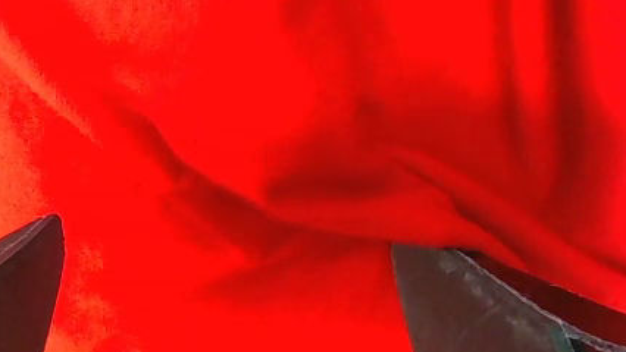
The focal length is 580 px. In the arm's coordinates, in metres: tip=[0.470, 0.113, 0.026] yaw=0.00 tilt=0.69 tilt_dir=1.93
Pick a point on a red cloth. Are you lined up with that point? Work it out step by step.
Red cloth: pixel (274, 40)
Going straight down, the gripper lands at: (234, 219)
Offset right in the picture ~ 0.011 m
Offset up in the picture ~ 0.048 m
Picture right, in the arm's axes = (cos(yaw), sin(yaw)) = (cos(0.00), sin(0.00)) = (1.000, 0.000)
Picture up, in the arm's axes = (-sin(yaw), cos(yaw)) = (0.000, 1.000)
Move = offset right * picture right + offset up * picture up = 0.011 * (1.000, 0.000) + 0.048 * (0.000, 1.000) = (0.011, 0.048) m
New position = tip + move = (0.470, 0.113) + (0.011, 0.048) = (0.481, 0.161) m
Distance to move = sqrt(0.011**2 + 0.048**2) = 0.049 m
Lined up (within 0.02 m)? 0.049 >= 0.02, so no
